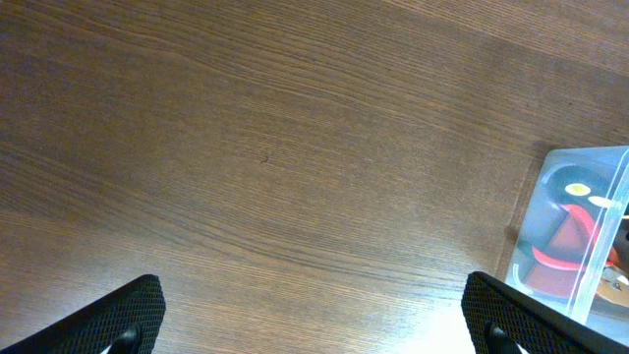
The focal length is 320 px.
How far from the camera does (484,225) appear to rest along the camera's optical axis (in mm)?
334

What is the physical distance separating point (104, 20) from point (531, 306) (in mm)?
366

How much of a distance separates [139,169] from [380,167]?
0.769 feet

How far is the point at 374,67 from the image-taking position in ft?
1.01

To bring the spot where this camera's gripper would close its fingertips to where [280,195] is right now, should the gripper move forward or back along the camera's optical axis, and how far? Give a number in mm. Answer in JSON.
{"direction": "forward", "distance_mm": 220}

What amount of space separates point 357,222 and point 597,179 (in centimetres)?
24.7

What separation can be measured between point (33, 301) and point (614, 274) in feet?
2.00

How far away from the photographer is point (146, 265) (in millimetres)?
313

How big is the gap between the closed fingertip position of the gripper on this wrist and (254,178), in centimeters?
22.7

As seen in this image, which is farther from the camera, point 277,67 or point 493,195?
point 493,195

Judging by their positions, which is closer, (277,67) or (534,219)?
(277,67)

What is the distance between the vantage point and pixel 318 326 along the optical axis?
1.092ft

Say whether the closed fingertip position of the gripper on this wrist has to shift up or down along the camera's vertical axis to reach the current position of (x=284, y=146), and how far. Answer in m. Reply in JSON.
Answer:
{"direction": "up", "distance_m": 0.065}

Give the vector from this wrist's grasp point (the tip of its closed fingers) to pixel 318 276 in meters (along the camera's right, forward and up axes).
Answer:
(0.004, 0.232, -0.068)

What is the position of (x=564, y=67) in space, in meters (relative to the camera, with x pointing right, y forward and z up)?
(0.254, 0.322, 0.113)

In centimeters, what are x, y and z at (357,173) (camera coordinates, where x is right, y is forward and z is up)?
(4.1, 31.9, 0.4)

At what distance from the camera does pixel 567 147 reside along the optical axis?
33.2 centimetres

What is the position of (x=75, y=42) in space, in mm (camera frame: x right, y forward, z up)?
(-219, 287, 123)

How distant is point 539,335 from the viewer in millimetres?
65

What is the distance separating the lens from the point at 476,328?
0.09 metres

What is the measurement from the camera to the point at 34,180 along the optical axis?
0.974 ft

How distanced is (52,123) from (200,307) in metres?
0.22

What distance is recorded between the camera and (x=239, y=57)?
0.981 ft

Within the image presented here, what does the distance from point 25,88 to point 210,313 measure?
0.895 ft

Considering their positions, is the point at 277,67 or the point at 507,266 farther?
the point at 507,266
